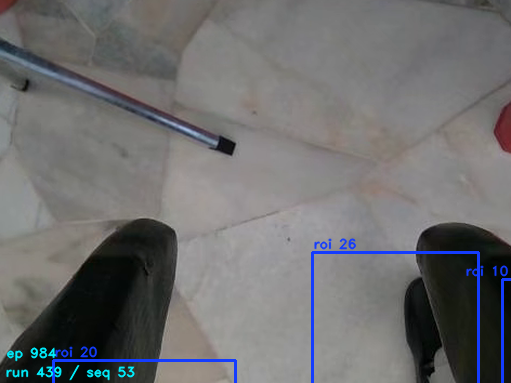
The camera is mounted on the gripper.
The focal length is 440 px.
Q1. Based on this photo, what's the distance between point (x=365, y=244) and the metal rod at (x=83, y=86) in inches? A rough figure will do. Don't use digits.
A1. Seventeen inches

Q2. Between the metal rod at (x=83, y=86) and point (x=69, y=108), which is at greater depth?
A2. Point (x=69, y=108)

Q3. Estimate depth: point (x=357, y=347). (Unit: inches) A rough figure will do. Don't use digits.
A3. Twenty-four inches

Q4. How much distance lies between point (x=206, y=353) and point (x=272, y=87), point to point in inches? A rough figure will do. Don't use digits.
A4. Sixteen inches

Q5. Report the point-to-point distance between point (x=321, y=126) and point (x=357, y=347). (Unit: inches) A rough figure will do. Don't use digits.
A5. Thirteen inches

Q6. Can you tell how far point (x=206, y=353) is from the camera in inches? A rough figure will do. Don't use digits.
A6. Twenty-six inches

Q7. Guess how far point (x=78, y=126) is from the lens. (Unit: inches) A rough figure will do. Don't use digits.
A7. Thirty inches

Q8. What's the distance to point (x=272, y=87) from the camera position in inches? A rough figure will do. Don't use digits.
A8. Twenty-seven inches

